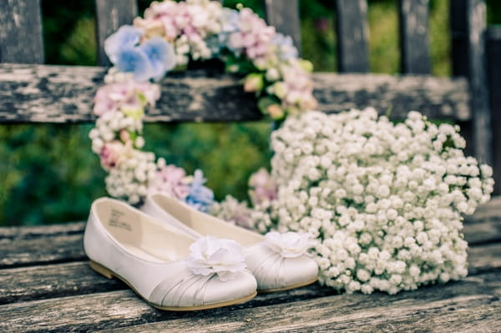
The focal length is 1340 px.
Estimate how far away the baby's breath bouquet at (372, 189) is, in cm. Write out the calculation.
Opposite edges: (255, 207), (478, 206)
True size ≈ 24.1 cm
Size in pixels = sqrt((478 - 255)^2 + (207 - 206)^2) = 223 px
Distance = focal length * true size / size in pixels = 1340 * 24.1 / 223 = 144.8 cm
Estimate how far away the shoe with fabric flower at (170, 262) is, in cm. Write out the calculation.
Opposite edges: (86, 221), (252, 298)
True size ≈ 18.6 cm
Size in pixels = sqrt((252 - 86)^2 + (298 - 221)^2) = 183 px
Distance = focal length * true size / size in pixels = 1340 * 18.6 / 183 = 136.2 cm
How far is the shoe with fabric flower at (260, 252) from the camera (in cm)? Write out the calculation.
Opposite edges: (144, 212), (316, 262)
True size ≈ 18.8 cm
Size in pixels = sqrt((316 - 144)^2 + (262 - 212)^2) = 179 px
Distance = focal length * true size / size in pixels = 1340 * 18.8 / 179 = 140.7 cm
